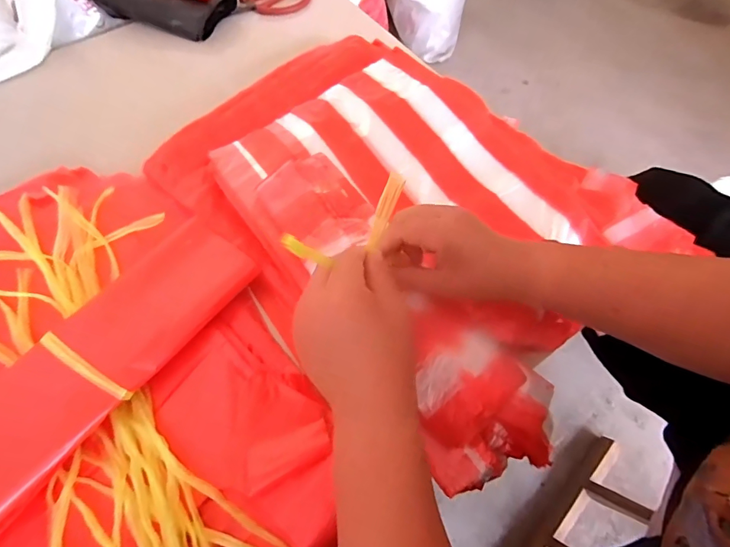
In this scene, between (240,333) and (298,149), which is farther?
(298,149)

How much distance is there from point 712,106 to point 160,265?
61.94 inches

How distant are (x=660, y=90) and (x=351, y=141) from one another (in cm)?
125.4

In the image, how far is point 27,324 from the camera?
1.360 ft

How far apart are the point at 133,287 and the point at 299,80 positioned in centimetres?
34.6

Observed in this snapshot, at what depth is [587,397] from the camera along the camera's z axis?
86.6cm

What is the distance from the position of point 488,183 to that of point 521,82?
3.194 ft

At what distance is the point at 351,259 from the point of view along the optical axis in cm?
31.7

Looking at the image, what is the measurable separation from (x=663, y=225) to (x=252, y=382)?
469 mm

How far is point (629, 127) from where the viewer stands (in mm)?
1252

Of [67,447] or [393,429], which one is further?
[67,447]

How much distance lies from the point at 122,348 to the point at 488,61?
131.9 centimetres

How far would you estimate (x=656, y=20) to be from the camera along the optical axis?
4.829ft

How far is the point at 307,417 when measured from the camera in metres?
0.385

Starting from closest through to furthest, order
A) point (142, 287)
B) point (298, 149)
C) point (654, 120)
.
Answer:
1. point (142, 287)
2. point (298, 149)
3. point (654, 120)

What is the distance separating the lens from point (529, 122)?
1285mm

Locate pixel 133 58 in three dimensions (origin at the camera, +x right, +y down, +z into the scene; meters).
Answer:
(-0.417, -0.386, 0.737)

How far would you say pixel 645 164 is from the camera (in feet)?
4.069

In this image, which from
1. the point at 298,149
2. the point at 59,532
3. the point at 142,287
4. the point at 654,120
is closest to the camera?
the point at 59,532

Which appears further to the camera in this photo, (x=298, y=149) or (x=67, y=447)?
(x=298, y=149)

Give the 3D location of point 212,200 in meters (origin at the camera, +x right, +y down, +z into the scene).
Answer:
(-0.177, -0.084, 0.479)

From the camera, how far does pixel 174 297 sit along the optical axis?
16.87 inches

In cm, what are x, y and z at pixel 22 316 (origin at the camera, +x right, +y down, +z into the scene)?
(-35.0, 4.4, 41.8)
